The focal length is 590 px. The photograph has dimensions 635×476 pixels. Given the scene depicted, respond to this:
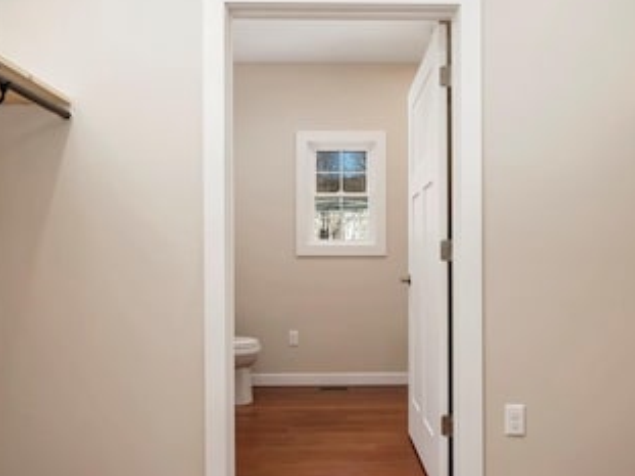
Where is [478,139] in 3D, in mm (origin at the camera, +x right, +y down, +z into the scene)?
(581, -347, 2097)

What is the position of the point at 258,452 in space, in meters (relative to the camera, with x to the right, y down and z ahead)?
(-0.28, 1.06, 2.88)

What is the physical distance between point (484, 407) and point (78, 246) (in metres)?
1.55

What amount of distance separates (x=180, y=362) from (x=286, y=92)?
2.95 meters

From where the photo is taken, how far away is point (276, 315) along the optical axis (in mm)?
4512

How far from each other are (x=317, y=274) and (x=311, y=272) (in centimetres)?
5

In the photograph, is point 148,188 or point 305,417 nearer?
point 148,188

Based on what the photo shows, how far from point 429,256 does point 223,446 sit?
1107 mm

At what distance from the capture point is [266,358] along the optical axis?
4.47 m

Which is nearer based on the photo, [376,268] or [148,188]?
[148,188]

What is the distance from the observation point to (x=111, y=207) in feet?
6.99

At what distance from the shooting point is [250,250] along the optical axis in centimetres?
456

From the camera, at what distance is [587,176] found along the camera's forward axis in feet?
6.80

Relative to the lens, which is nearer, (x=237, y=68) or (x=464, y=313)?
(x=464, y=313)

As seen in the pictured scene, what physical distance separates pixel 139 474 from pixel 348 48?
319 centimetres

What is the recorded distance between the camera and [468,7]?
6.93 feet

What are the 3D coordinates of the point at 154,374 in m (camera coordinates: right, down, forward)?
(-0.57, 0.49, 2.11)

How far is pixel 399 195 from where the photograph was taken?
4.54 m

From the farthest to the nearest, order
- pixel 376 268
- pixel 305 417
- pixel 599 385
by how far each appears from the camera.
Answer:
pixel 376 268
pixel 305 417
pixel 599 385

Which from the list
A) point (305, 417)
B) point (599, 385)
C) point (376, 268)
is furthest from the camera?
point (376, 268)

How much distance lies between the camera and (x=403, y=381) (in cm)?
442

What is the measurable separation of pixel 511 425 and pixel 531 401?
11 centimetres

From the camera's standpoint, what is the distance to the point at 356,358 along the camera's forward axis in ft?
14.6
